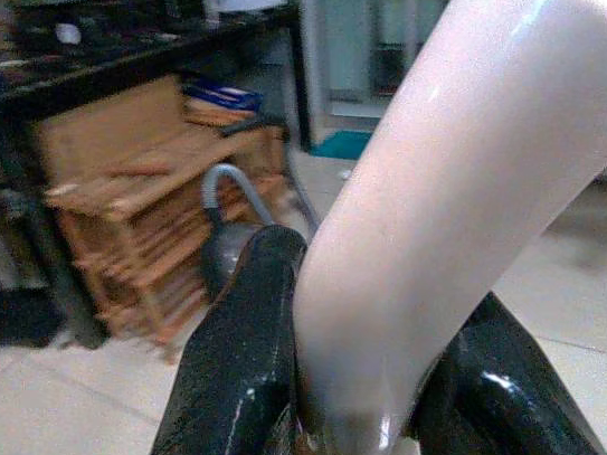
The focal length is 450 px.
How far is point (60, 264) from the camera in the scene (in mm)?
1045

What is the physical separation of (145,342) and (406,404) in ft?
3.954

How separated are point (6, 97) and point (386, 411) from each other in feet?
3.507

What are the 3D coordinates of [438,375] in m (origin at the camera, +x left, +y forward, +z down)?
(-0.019, 0.064, 0.020)

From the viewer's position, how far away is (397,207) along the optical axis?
56 mm

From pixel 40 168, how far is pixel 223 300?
107.6cm

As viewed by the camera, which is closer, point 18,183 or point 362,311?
point 362,311

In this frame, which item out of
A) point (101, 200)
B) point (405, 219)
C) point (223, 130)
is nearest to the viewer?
point (405, 219)

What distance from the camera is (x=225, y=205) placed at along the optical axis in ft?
3.855

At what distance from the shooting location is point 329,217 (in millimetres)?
65

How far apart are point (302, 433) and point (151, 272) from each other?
982 mm

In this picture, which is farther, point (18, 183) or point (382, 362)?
point (18, 183)

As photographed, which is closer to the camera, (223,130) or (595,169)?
(595,169)

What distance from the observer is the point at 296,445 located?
6.6 centimetres

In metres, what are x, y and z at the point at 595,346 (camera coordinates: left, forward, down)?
(-0.635, 0.988, 0.257)

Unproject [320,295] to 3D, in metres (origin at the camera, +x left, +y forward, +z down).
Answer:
(-0.002, 0.063, 0.009)

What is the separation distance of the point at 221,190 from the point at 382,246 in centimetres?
114.8

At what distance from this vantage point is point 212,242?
104.1 centimetres

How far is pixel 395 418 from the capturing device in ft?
0.222

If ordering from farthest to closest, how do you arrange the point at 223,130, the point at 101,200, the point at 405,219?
1. the point at 223,130
2. the point at 101,200
3. the point at 405,219

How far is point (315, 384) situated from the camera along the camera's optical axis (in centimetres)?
6.6

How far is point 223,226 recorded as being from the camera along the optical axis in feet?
3.455

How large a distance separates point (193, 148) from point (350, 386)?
3.597ft
